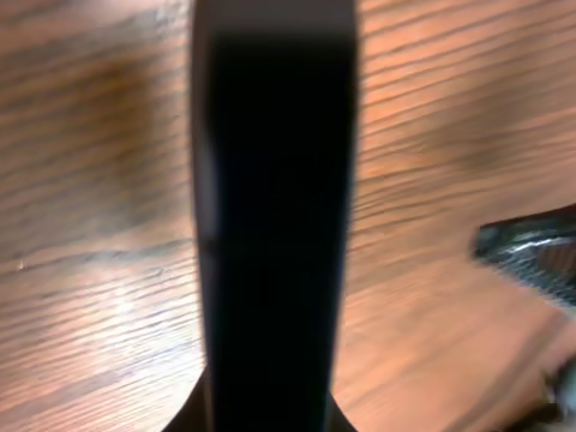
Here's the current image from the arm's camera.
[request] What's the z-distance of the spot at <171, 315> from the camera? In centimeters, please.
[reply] 18.8 centimeters
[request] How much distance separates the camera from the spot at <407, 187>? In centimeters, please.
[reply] 22.5 centimeters
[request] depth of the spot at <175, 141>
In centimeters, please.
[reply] 15.4 centimeters
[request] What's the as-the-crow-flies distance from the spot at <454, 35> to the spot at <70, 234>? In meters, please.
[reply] 0.199 meters
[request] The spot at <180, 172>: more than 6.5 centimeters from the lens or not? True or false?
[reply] true
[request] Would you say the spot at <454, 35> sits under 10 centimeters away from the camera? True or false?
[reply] false
